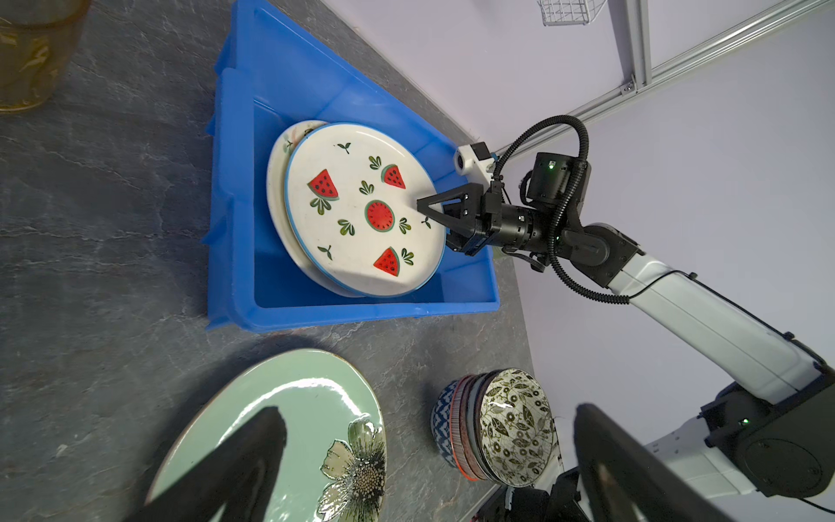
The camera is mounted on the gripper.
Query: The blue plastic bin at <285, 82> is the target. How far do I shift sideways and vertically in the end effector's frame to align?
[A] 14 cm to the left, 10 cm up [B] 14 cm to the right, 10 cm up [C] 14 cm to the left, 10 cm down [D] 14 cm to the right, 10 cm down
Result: A
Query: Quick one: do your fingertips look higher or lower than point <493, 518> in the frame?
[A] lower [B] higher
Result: B
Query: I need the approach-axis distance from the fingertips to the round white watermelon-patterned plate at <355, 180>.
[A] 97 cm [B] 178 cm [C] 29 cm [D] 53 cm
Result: C
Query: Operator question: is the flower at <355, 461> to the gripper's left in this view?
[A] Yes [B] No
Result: A
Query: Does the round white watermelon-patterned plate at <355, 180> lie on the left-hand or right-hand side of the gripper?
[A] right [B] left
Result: B
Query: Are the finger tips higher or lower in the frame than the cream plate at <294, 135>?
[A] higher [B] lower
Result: B
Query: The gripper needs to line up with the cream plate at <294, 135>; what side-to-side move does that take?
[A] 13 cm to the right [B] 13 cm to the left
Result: B
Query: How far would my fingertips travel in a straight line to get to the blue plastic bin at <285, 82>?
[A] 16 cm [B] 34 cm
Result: B
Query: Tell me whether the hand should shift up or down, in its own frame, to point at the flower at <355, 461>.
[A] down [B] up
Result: A
